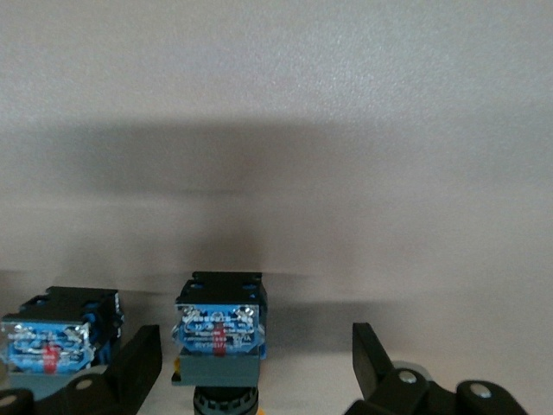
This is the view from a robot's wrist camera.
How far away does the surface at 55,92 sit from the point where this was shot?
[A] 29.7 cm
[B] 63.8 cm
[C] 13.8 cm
C
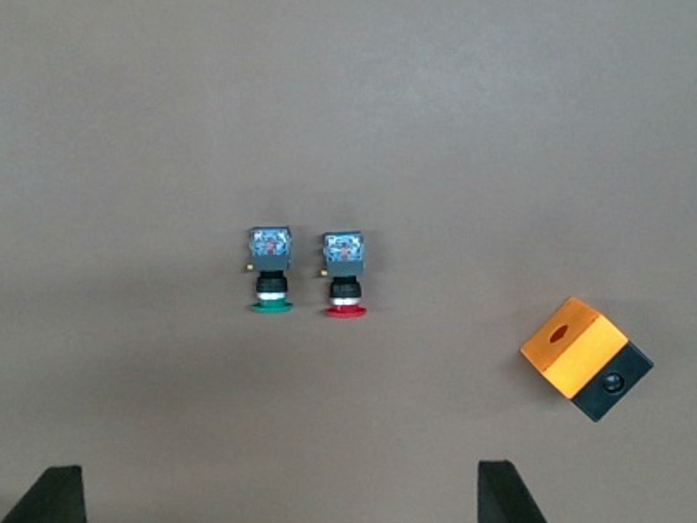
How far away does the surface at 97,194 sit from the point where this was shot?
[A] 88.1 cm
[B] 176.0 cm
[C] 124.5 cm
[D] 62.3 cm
D
